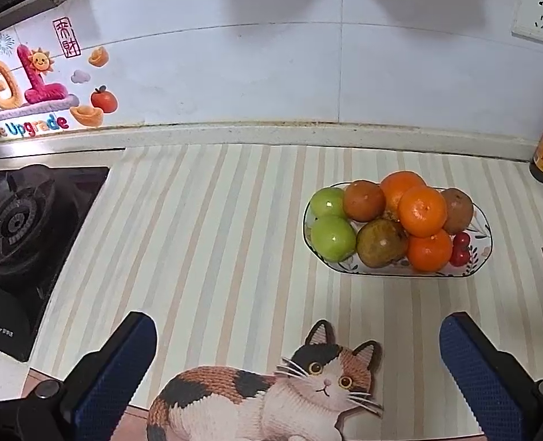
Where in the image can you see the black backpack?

No black backpack in view

Of the two, the spot at pixel (x=476, y=206) and the spot at pixel (x=86, y=131), which one is farther back?

The spot at pixel (x=86, y=131)

Point to the counter.

(x=236, y=224)

Give me the depth of the spot at pixel (x=504, y=392). Write numbers in words.

Seven centimetres

Locate an oval plate with one point.

(x=481, y=224)

Find the gas stove and give the pixel.

(x=1, y=235)

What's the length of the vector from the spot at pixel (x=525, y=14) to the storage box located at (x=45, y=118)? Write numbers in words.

Not in frame

